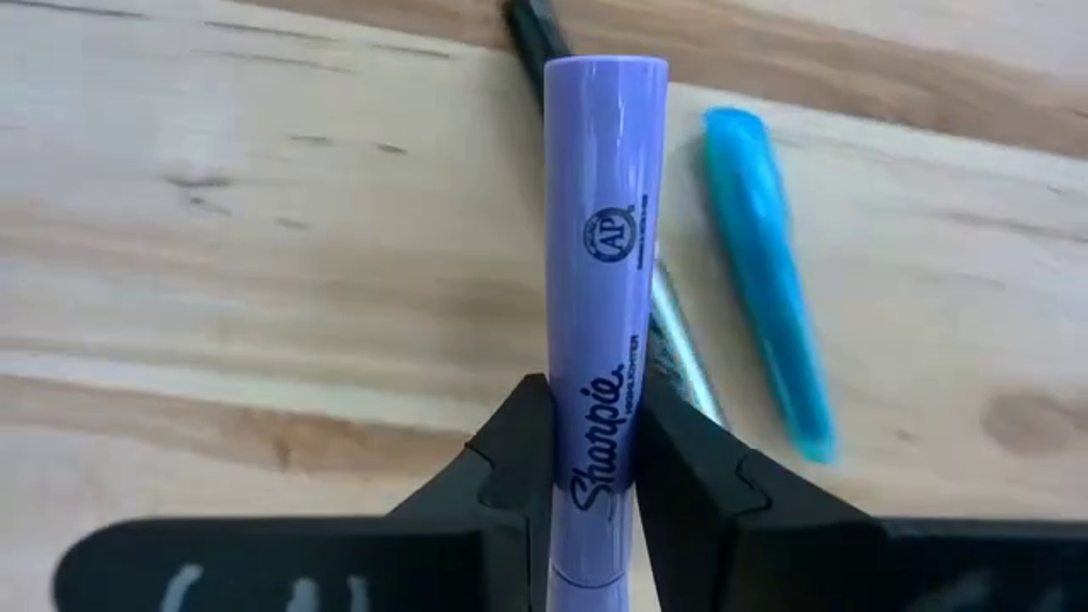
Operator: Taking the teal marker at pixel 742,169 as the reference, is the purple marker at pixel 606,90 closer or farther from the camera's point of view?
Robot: closer
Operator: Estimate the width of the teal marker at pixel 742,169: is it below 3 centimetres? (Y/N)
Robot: Y
